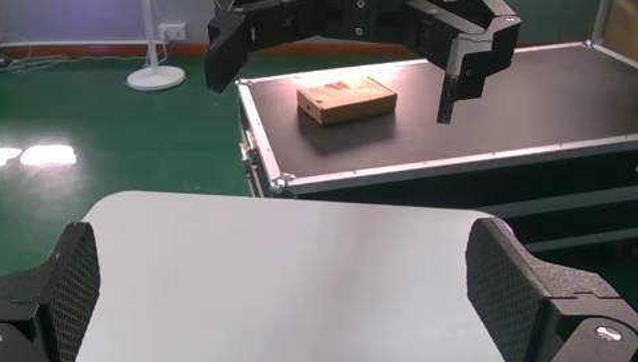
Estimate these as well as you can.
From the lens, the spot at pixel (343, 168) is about 58in away.
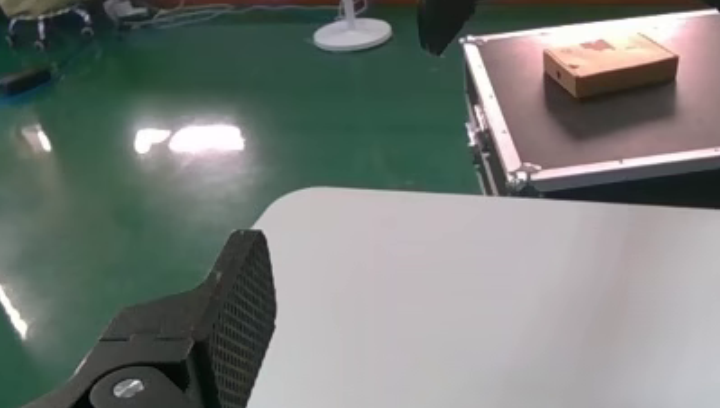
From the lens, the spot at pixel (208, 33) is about 150in away.
